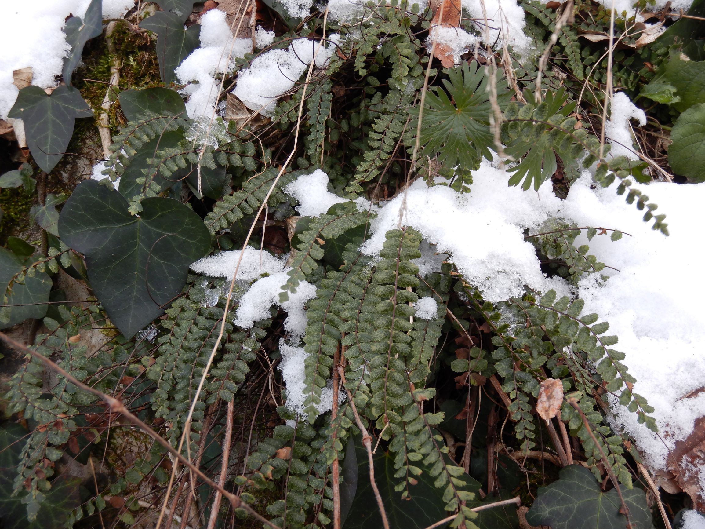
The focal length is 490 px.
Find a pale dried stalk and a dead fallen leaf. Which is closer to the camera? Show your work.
Pale dried stalk: at (109, 92), depth ≈ 22.2 cm
Dead fallen leaf: at (550, 398), depth ≈ 15.2 cm
Comparison: 15.2 < 22.2
Answer: dead fallen leaf
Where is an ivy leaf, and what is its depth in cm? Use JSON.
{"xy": [132, 250], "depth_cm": 18.3}
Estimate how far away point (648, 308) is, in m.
0.18
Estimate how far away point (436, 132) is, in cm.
16.5
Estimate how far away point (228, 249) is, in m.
0.19
